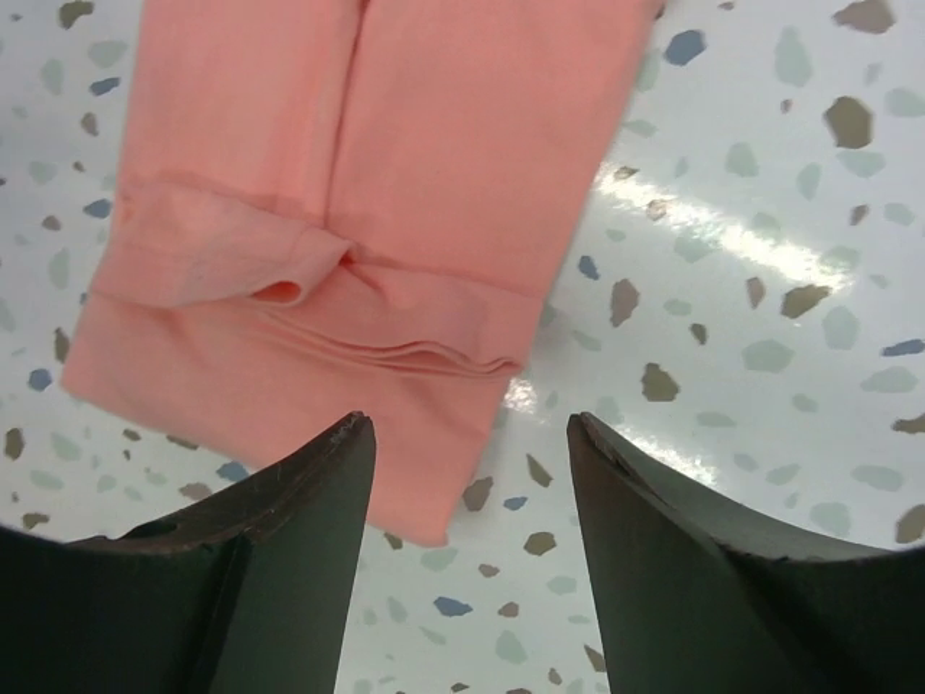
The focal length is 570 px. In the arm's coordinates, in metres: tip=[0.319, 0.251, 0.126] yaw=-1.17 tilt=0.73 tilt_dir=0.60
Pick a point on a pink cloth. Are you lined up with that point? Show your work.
Pink cloth: pixel (354, 177)
Spot straight below the gripper: (505, 367)
Error right in the picture ≈ -0.073 m
Error up in the picture ≈ 0.080 m
Picture right, in the arm's axes = (cos(yaw), sin(yaw)) = (cos(-1.17), sin(-1.17)) = (0.390, -0.921)
Picture up, in the arm's axes = (-sin(yaw), cos(yaw)) = (0.921, 0.390)
Move = error right · picture right + error up · picture up = -0.073 · (0.390, -0.921) + 0.080 · (0.921, 0.390) = (0.045, 0.098) m
New position = tip + move = (0.319, 0.251) + (0.045, 0.098) = (0.364, 0.349) m
Distance to move = √(0.045² + 0.098²) = 0.108 m
Lined up (within 0.02 m)? 0.108 ≥ 0.02, so no
